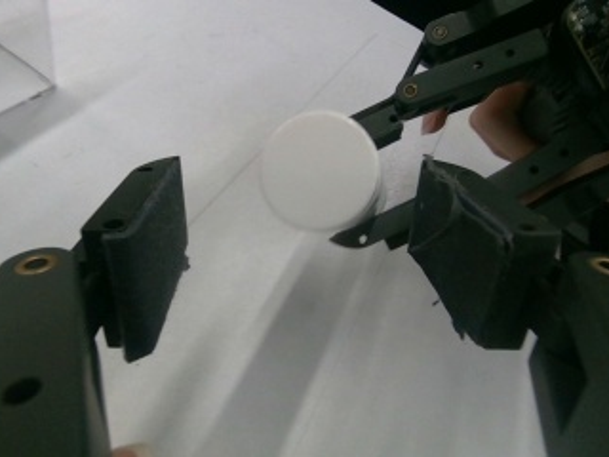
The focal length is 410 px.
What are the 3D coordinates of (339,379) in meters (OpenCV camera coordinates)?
(0.015, 0.066, 0.182)

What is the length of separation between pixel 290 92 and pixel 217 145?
82mm

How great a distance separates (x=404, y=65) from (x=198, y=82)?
19.6cm

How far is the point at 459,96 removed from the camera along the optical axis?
0.15m

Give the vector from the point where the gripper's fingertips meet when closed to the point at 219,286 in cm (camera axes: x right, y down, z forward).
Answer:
(-3.5, 3.1, 7.7)

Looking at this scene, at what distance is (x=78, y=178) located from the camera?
188mm

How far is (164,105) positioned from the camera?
0.23 m

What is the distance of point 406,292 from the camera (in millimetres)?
224

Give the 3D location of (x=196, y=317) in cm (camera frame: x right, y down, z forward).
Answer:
(-4.6, 3.8, 17.2)

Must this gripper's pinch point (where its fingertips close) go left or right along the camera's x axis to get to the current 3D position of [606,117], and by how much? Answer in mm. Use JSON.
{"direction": "right", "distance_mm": 100}

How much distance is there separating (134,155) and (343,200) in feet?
0.41

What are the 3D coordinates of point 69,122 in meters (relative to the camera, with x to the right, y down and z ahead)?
(-0.121, -0.054, 0.203)

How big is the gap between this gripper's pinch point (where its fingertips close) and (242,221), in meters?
0.10

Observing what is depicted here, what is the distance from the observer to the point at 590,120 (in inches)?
5.61

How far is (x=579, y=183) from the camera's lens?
143 millimetres

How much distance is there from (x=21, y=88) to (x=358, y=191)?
6.97 inches

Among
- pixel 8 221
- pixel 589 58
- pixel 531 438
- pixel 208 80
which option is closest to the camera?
pixel 589 58

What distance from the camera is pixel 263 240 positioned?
208 millimetres

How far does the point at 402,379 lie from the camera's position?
0.19 meters

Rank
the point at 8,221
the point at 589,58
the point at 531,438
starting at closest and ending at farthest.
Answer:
the point at 589,58, the point at 8,221, the point at 531,438

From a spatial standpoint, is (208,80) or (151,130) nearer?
(151,130)

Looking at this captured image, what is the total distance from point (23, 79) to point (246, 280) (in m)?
0.15

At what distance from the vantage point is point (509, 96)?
18.0 centimetres

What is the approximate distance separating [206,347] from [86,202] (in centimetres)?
8.6

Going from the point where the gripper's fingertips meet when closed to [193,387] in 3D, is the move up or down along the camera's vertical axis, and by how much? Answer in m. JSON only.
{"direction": "down", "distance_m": 0.066}

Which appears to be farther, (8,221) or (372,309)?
(372,309)

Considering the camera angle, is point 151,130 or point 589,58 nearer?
point 589,58
